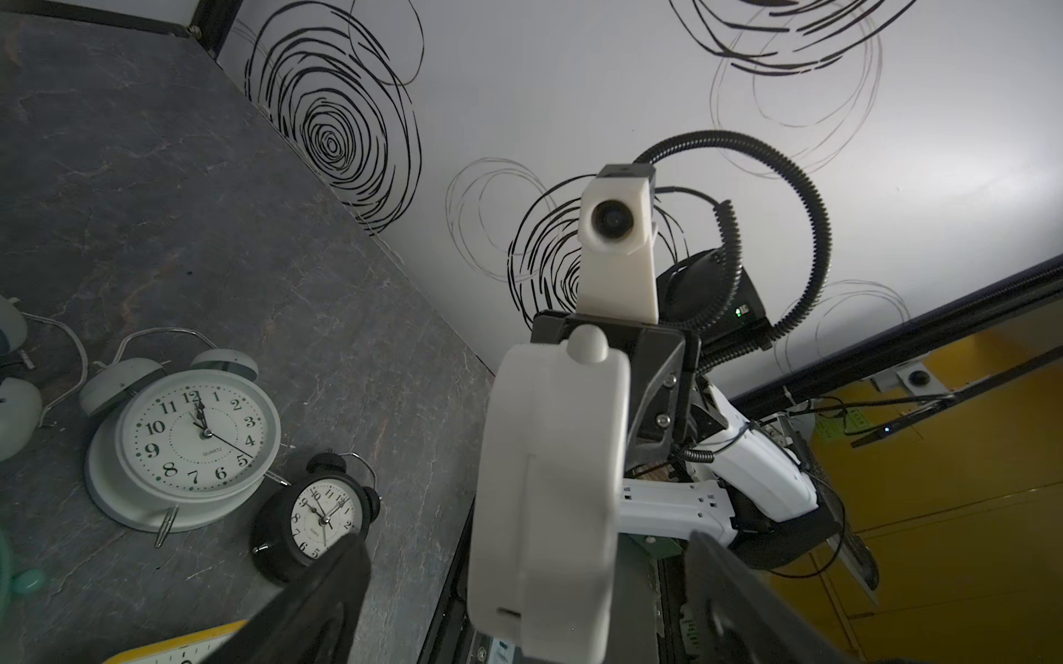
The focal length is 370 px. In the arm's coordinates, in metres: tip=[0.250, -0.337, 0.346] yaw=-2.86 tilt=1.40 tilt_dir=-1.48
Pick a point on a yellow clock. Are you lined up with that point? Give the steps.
Yellow clock: pixel (205, 639)
Spot straight below the gripper: (526, 546)
Error right in the image ≈ 0.007 m, ignoring height (the point only appears left of the landing spot because of the viewpoint)
Error up in the image ≈ 0.023 m, ignoring height (the point only appears below the landing spot because of the viewpoint)
Image right, in the arm's axes = (cos(yaw), sin(yaw)) = (cos(-2.86), sin(-2.86)) = (-0.961, -0.278)
Image up, in the arm's axes = (-sin(yaw), cos(yaw)) = (0.278, -0.961)
Move = error right × image right + error up × image up = 0.007 × (-0.961, -0.278) + 0.023 × (0.278, -0.961) = (0.000, -0.024) m
New position = tip + move = (0.250, -0.337) + (0.000, -0.024) = (0.250, -0.361) m
Length of the move = √(0.000² + (-0.024)²) = 0.024 m
Lined up (within 0.02 m)? 0.024 ≥ 0.02, so no
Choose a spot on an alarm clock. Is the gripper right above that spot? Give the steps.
Alarm clock: pixel (323, 508)
Spot straight below the gripper: (526, 546)
Error right in the image ≈ 0.049 m, ignoring height (the point only appears left of the landing spot because of the viewpoint)
Error up in the image ≈ 0.122 m
Image right, in the arm's axes = (cos(yaw), sin(yaw)) = (cos(-2.86), sin(-2.86)) = (-0.961, -0.278)
Image up, in the arm's axes = (-sin(yaw), cos(yaw)) = (0.278, -0.961)
Move = error right × image right + error up × image up = 0.049 × (-0.961, -0.278) + 0.122 × (0.278, -0.961) = (-0.013, -0.131) m
New position = tip + move = (0.250, -0.337) + (-0.013, -0.131) = (0.237, -0.468) m
Length of the move = √((-0.013)² + (-0.131)²) = 0.132 m
Lined up (within 0.02 m)? 0.132 ≥ 0.02, so no
